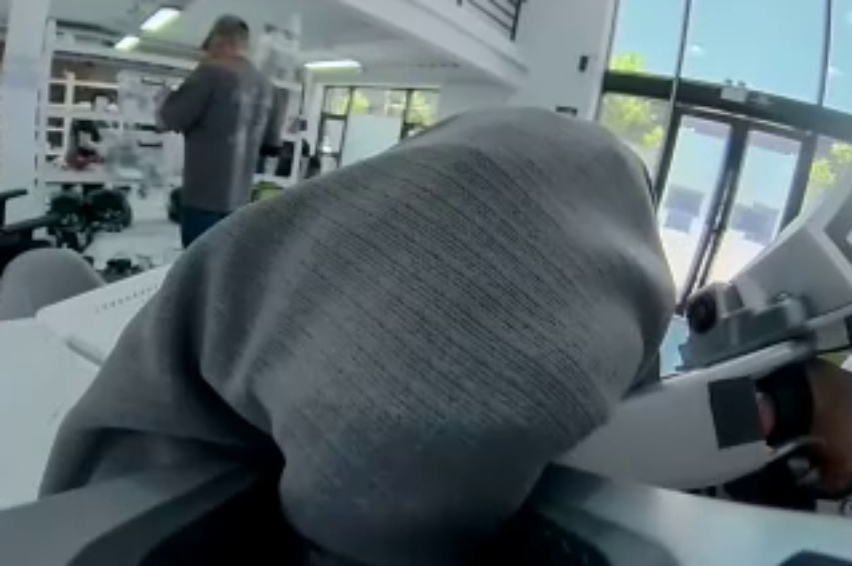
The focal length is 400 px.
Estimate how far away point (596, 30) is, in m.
4.477
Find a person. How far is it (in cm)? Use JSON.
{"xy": [223, 121], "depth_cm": 161.2}
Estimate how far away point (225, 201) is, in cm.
173.4
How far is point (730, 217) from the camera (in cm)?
381.2
